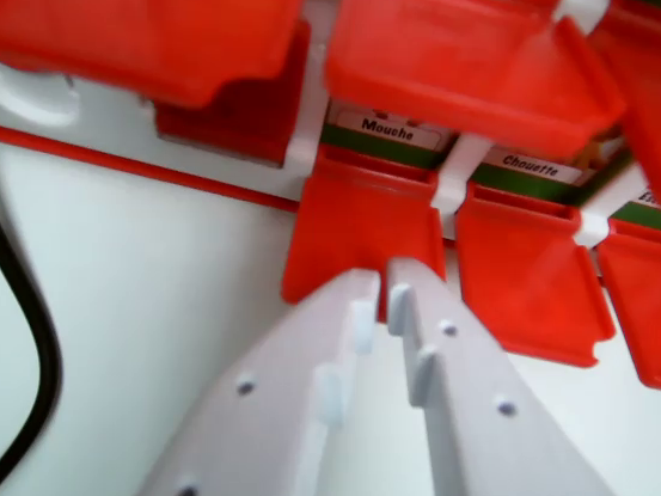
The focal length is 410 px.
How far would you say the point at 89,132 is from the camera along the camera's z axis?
0.085 metres

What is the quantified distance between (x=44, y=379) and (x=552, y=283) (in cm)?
12.0

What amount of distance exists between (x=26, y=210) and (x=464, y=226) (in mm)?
102

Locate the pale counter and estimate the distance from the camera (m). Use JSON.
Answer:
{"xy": [157, 302], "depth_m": 0.108}

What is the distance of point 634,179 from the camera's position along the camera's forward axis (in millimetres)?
77

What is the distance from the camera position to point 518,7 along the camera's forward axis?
5.0 centimetres

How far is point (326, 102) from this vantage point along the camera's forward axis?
0.073 m

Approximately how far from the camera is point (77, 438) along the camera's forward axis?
0.115m

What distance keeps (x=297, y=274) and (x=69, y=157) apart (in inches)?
2.51

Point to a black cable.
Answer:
(49, 360)

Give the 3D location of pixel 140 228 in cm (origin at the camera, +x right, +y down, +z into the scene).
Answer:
(-4.7, -0.5, 10.4)

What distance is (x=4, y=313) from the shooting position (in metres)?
0.106

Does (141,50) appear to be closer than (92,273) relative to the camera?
Yes

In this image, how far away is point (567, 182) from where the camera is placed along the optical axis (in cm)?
8.6

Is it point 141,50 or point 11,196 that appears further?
point 11,196

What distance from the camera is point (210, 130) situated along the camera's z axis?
79mm

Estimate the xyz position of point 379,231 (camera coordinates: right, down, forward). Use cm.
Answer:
(0.9, -0.3, 7.6)

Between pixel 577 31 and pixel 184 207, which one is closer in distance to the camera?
pixel 577 31

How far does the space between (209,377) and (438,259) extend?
0.071m
